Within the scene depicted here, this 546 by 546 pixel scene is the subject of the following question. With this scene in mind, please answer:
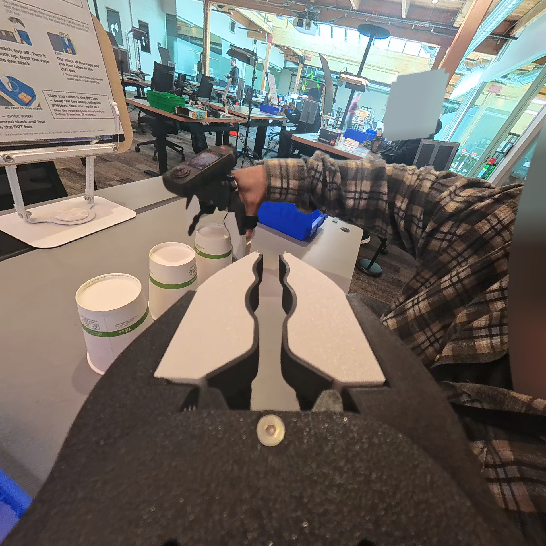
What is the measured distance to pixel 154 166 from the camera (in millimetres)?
2942

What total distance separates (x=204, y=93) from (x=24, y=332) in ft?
19.001

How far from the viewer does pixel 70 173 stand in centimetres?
233.4

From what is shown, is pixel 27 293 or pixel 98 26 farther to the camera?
pixel 98 26

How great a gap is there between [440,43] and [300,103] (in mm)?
3277

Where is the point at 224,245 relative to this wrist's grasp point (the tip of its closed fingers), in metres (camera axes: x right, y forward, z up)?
(-0.086, 0.266, 0.039)

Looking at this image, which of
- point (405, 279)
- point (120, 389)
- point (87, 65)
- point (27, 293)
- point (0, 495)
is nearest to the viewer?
point (120, 389)

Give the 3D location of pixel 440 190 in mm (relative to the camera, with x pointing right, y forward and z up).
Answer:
(274, 375, 135)

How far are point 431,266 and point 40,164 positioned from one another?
146.2 cm

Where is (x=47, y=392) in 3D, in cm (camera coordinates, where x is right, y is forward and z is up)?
(-26.2, 26.6, -13.8)

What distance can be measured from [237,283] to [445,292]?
388 mm

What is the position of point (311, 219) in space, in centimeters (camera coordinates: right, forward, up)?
(10.5, 62.8, 14.8)

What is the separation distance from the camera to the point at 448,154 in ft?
4.900

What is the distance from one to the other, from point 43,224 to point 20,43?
0.995 ft

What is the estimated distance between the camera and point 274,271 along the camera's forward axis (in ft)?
1.780

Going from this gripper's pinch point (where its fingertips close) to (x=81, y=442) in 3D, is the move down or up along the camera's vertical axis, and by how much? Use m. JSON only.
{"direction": "down", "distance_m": 0.047}

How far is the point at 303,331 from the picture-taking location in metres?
0.078

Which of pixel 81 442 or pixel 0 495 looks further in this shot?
pixel 0 495

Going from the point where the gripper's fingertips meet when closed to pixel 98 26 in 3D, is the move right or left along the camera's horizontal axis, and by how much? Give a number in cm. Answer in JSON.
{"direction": "left", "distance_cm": 33.3}

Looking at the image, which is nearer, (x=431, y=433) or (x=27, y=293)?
(x=431, y=433)

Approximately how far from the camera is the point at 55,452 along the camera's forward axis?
22.9 centimetres

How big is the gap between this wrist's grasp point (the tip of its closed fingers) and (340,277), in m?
0.471

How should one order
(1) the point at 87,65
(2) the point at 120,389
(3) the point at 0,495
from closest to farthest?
(2) the point at 120,389 < (3) the point at 0,495 < (1) the point at 87,65

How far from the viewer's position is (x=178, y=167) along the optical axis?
12.21 inches

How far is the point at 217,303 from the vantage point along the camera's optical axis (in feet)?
0.289

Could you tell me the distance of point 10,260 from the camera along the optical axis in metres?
0.403

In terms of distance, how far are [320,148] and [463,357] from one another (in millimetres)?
1912
